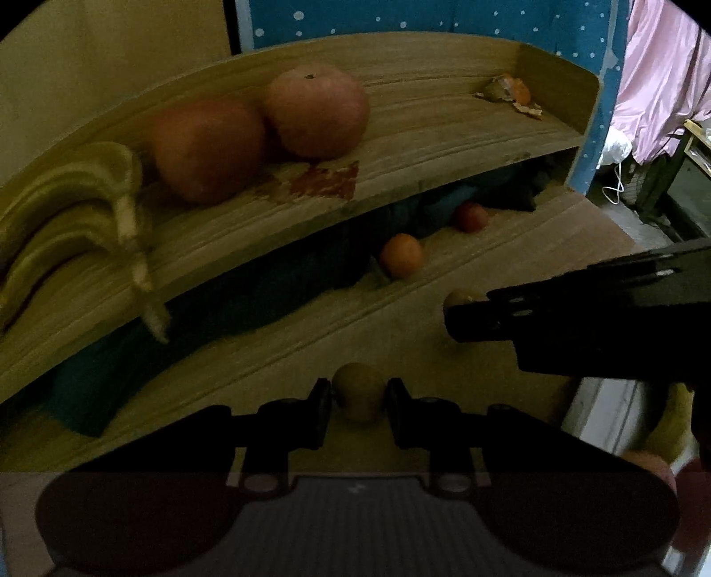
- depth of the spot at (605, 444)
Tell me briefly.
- Approximately 15.3 cm.
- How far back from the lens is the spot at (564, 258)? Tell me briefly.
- Around 23.9 cm.
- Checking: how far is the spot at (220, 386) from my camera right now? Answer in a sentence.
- I'd say 18.4 cm.
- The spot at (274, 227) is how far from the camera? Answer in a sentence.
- It's about 16.4 cm away.
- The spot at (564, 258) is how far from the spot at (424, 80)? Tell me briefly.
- Around 19.9 cm, point to point.
